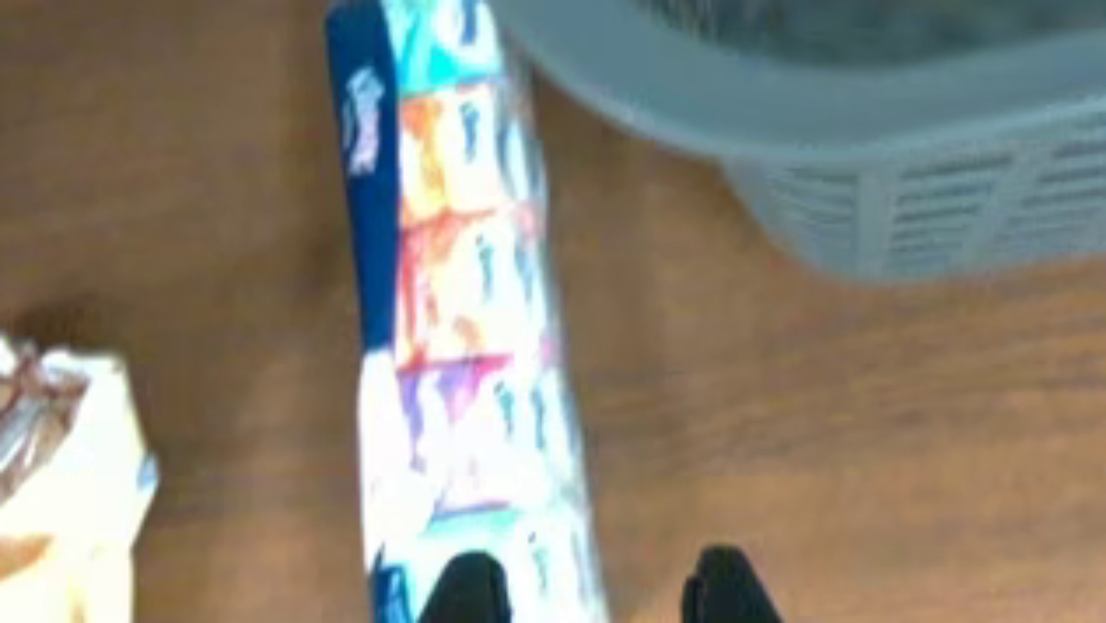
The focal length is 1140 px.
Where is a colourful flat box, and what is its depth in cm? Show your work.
Location: (467, 337)
Endpoints: (363, 338), (557, 309)
Size in the image = sqrt((557 - 363)^2 + (338 - 309)^2) = 196 px
Actual size ≈ 7.3 cm
Distance from the camera = focal length * actual size / size in the image = 1140 * 7.3 / 196 = 42.5 cm
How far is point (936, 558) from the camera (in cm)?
42.0
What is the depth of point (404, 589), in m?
0.388
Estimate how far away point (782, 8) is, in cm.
46.9
